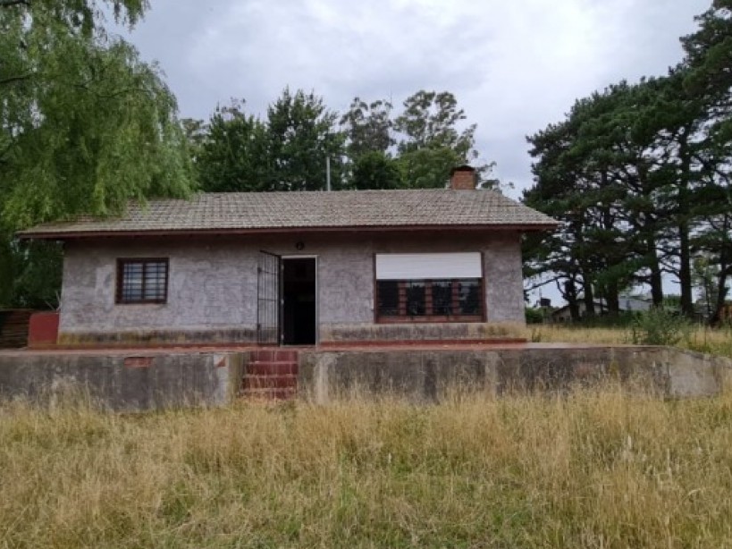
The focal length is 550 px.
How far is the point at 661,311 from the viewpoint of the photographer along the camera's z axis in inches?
416

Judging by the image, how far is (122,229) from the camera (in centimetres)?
1267

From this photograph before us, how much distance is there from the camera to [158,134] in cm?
1203

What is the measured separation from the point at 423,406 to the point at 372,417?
2.08 metres

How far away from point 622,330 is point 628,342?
8808 millimetres

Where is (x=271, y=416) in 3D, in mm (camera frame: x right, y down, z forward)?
(-1123, 1674, 6453)

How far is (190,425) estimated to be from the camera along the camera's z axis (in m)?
6.45

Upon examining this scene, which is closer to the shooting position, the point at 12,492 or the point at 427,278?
the point at 12,492

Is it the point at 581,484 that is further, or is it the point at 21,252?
the point at 21,252

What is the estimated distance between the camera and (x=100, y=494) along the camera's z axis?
385cm

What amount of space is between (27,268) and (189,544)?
68.0ft

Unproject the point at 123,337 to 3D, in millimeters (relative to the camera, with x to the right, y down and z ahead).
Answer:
(-5693, 1483, 12761)

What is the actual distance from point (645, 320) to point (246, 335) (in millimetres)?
8433

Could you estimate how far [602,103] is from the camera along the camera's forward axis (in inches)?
1245

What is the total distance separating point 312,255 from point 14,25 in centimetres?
747

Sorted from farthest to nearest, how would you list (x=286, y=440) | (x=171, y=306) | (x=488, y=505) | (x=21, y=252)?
(x=21, y=252)
(x=171, y=306)
(x=286, y=440)
(x=488, y=505)

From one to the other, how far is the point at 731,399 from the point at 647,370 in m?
1.68

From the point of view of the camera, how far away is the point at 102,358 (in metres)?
8.42

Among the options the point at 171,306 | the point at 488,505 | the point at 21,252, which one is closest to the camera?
the point at 488,505

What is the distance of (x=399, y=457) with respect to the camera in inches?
201

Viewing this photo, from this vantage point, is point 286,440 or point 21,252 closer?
point 286,440

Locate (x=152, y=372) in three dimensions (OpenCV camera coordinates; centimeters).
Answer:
(-331, 152, 842)

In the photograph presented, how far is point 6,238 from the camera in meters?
14.6
